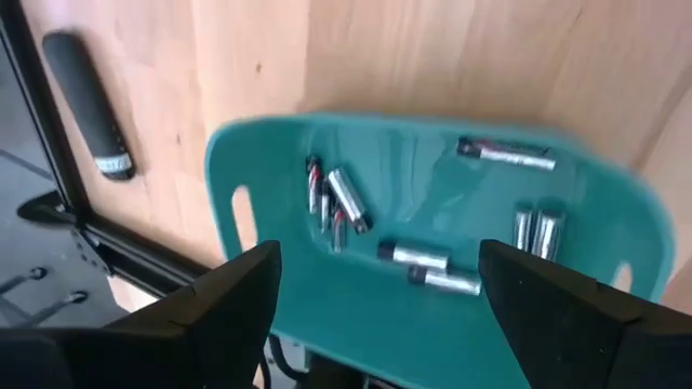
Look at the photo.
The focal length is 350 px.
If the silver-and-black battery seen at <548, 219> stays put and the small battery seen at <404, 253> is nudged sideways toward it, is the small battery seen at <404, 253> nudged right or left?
Right.
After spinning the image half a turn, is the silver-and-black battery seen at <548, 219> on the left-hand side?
Yes.
